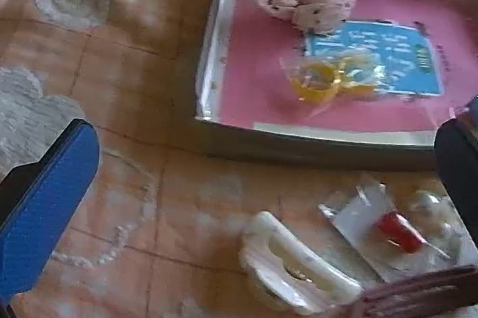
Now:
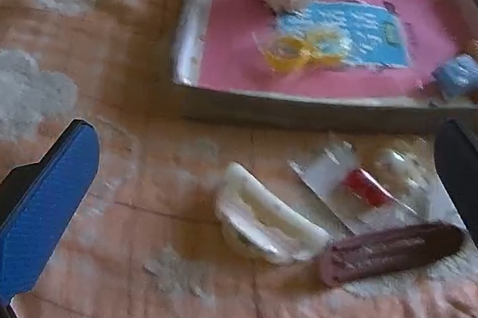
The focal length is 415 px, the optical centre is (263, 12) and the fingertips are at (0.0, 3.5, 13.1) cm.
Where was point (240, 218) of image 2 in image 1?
[269, 271]
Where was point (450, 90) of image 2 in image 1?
out of view
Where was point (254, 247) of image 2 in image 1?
[282, 301]
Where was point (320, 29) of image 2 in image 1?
[350, 53]
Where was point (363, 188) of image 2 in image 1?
[397, 234]
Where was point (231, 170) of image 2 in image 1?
[259, 219]
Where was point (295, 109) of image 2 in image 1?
[324, 144]
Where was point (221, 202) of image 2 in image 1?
[248, 253]
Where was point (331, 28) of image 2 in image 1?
[362, 52]
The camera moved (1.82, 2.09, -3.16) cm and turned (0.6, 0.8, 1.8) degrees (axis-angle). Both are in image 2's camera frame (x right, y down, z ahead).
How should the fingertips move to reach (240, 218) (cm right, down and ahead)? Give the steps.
In image 1: (269, 271)
Lens distortion: too large to triangulate
Estimated depth: about 22.1 cm
Right of the camera: about -1.3 cm
Down from the camera: about 12.1 cm
Offset = (right, down, depth) - fingertips = (-1.3, 12.1, 22.1) - (0.0, 3.5, 13.1) = (-1.3, 8.6, 9.0) cm
Between the fingers? no
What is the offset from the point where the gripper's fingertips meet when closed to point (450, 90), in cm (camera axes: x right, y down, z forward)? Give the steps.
In image 1: out of view, so can't triangulate
Estimated depth: about 32.7 cm
Right of the camera: about 16.0 cm
Down from the camera: about 6.7 cm
Offset = (right, down, depth) - fingertips = (16.0, 6.7, 32.7) - (0.0, 3.5, 13.1) = (16.0, 3.2, 19.6) cm
Between the fingers? no
